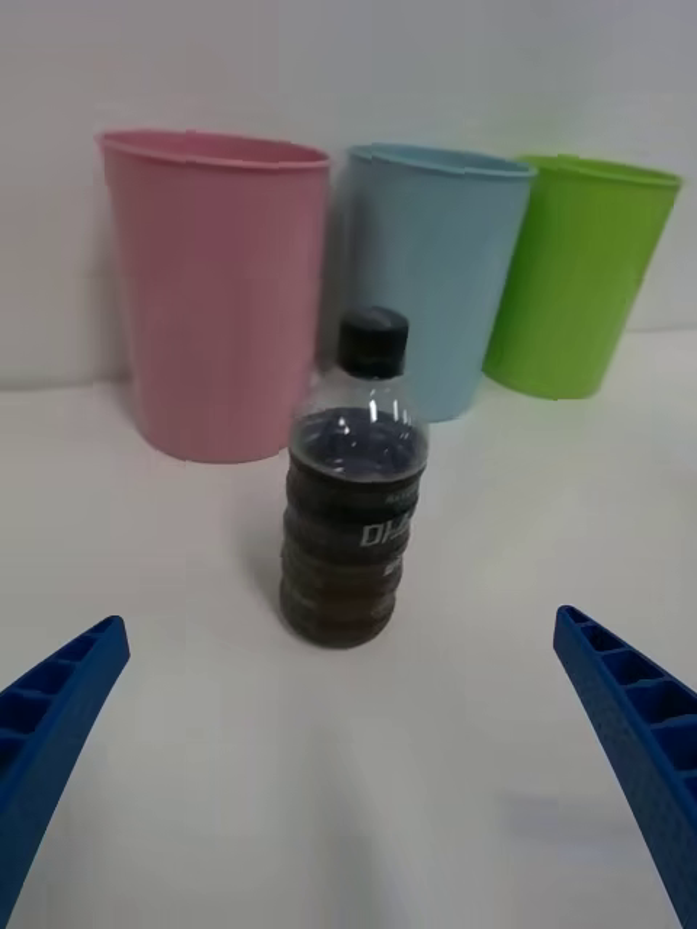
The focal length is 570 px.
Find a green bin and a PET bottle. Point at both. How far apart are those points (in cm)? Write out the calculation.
Green bin: pixel (581, 275), depth ≈ 55.0 cm
PET bottle: pixel (352, 502), depth ≈ 26.1 cm
Gap in the image plane ≈ 30.3 cm
Depth gap = 55.0 − 26.1 = 28.9 cm
Distance = √(gap in the image plane² + depth gap²) = √(30.3² + 28.9²) = 41.9 cm
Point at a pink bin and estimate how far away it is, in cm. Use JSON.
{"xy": [215, 291], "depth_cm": 38.3}
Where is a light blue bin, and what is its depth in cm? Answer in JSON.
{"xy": [427, 275], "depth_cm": 46.9}
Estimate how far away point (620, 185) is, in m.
0.498
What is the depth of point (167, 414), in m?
0.444
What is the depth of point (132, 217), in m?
0.366
